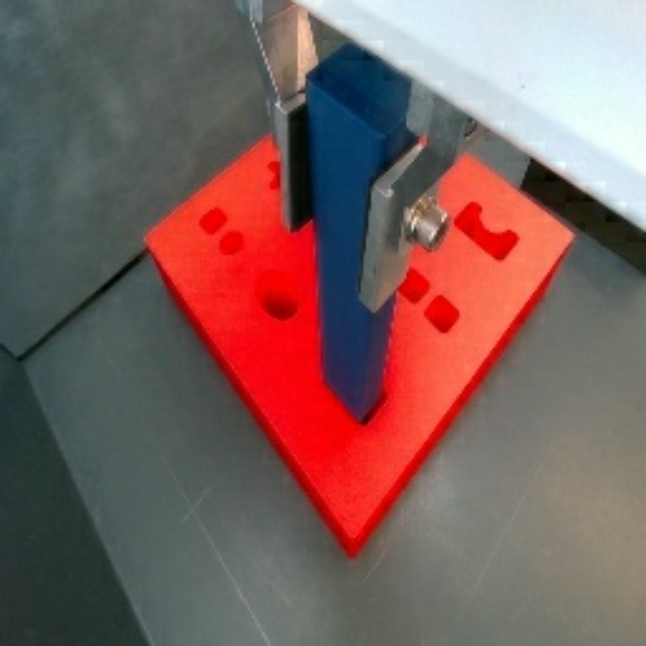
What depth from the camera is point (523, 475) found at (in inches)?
10.40

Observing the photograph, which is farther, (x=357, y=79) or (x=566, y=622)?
(x=566, y=622)

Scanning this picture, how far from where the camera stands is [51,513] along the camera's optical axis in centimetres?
24.3

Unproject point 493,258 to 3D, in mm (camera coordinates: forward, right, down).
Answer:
(278, 126, -36)

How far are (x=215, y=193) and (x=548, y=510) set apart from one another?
0.30 metres

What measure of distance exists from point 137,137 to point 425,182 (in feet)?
1.04

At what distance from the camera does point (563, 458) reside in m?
0.27

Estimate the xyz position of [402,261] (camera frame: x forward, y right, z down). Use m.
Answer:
(0.134, 0.030, -0.016)

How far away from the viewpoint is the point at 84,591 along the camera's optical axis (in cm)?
22.4

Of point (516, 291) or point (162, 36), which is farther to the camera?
point (162, 36)

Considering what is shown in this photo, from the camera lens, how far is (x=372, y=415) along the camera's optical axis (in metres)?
0.24

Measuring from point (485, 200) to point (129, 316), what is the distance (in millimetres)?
299

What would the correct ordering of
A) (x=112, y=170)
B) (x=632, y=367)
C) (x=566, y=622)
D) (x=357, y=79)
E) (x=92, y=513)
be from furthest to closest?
(x=112, y=170) > (x=632, y=367) > (x=92, y=513) > (x=566, y=622) > (x=357, y=79)

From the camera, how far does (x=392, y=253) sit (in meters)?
0.13

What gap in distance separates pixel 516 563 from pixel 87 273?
36.8 centimetres

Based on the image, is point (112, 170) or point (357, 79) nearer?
point (357, 79)

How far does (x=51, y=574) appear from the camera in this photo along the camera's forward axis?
21.3 centimetres

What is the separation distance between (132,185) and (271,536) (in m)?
0.26

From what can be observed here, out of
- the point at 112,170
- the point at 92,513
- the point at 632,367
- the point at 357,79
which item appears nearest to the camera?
the point at 357,79

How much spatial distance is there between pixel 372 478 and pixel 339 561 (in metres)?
0.06

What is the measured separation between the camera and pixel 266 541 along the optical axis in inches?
10.11

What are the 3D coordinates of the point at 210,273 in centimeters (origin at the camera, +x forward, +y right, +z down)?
(28.7, -7.6, -2.8)

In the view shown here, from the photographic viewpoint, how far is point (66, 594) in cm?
21.3
